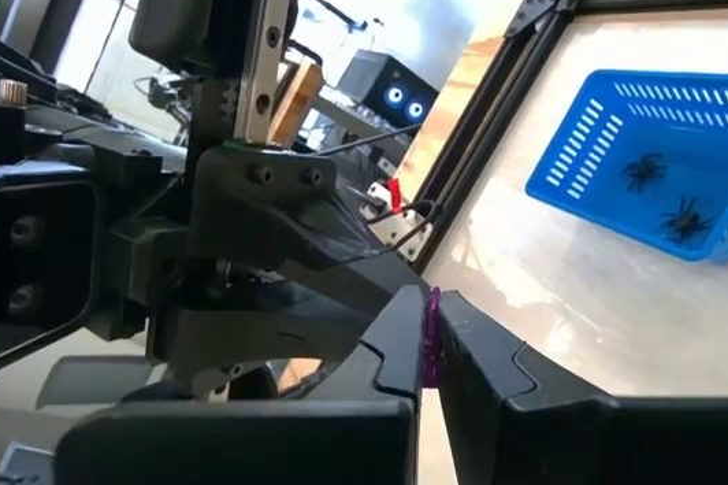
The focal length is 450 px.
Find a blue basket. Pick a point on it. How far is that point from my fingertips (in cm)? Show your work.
Where the fingertips would meet: pixel (437, 312), depth ~ 10.9 cm
Blue basket: pixel (671, 143), depth ~ 33.7 cm
Forward = object depth - fingertip depth = 33.7 - 10.9 = 22.8 cm
Right of the fingertips ~ 20.1 cm
Down from the fingertips ~ -9.0 cm
Straight-line distance = sqrt(forward**2 + right**2 + down**2) = sqrt(22.8**2 + 20.1**2 + (-9.0)**2) = 31.7 cm
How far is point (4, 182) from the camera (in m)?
0.10
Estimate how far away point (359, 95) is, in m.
1.86
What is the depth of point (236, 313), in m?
0.12
